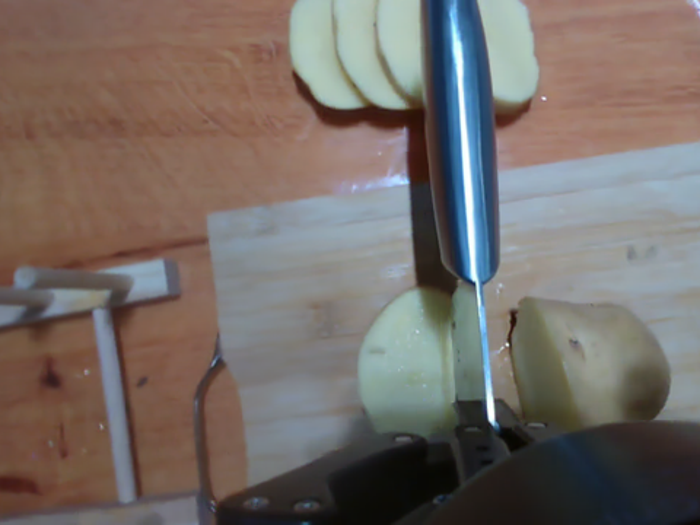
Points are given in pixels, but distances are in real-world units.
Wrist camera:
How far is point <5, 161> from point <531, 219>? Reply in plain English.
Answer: Straight line: 29.0 cm.
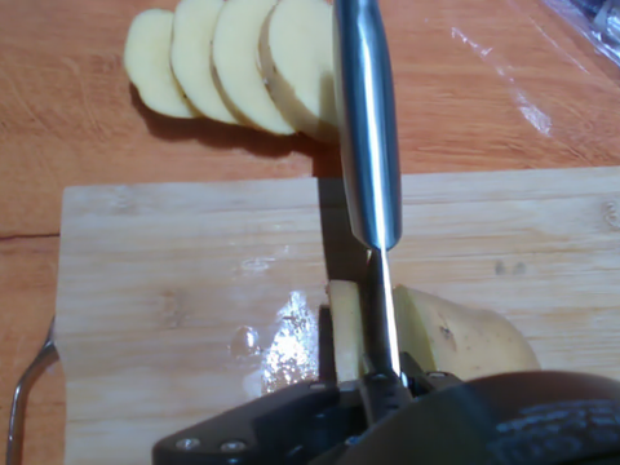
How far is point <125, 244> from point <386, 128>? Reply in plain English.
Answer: Straight line: 15.0 cm.
